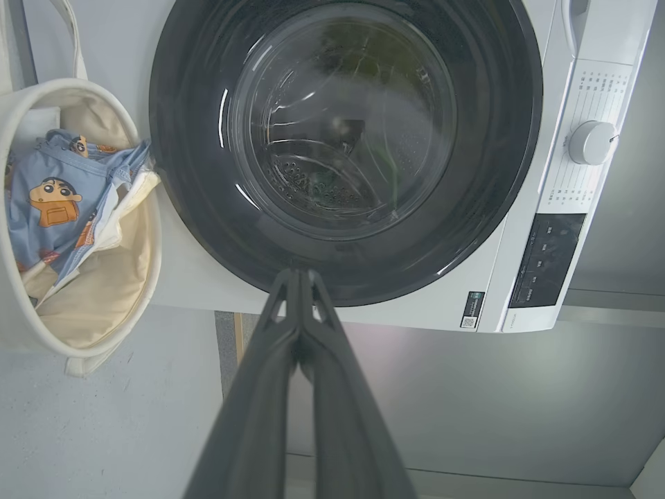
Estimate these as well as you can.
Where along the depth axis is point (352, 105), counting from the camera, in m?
Roughly 0.459 m
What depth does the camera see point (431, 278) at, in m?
Roughly 0.466 m
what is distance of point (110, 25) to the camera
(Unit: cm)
Roughly 40.8 cm
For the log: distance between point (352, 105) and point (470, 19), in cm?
Roughly 16.4 cm
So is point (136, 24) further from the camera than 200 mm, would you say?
Yes
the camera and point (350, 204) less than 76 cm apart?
Yes
